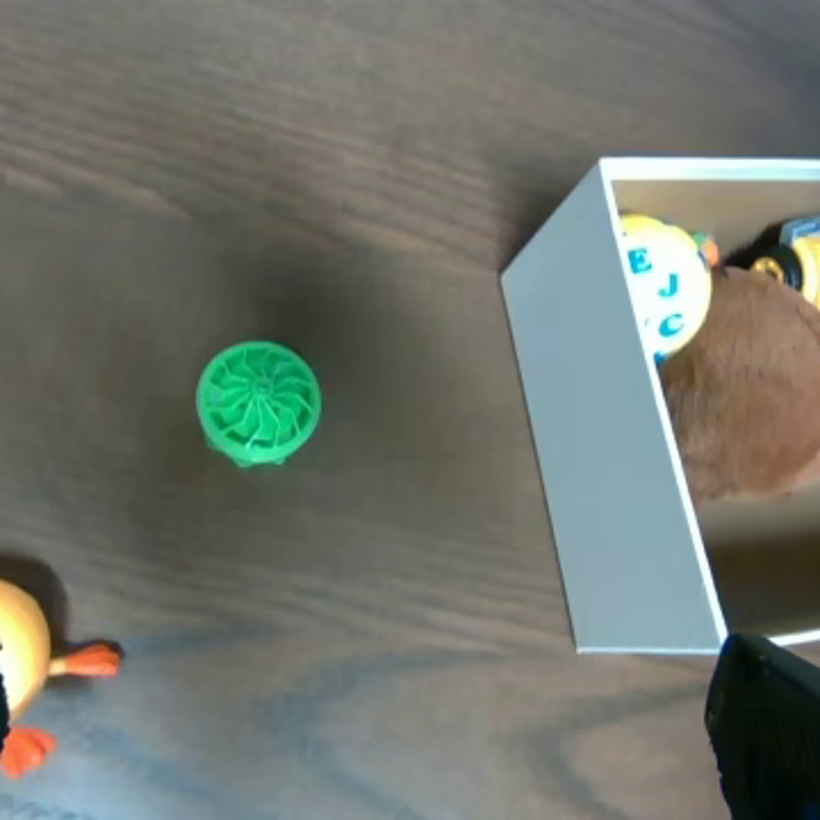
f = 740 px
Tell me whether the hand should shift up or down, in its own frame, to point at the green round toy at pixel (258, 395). down
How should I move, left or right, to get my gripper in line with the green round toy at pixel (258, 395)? left
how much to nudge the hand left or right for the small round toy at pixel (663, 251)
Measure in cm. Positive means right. 12.6
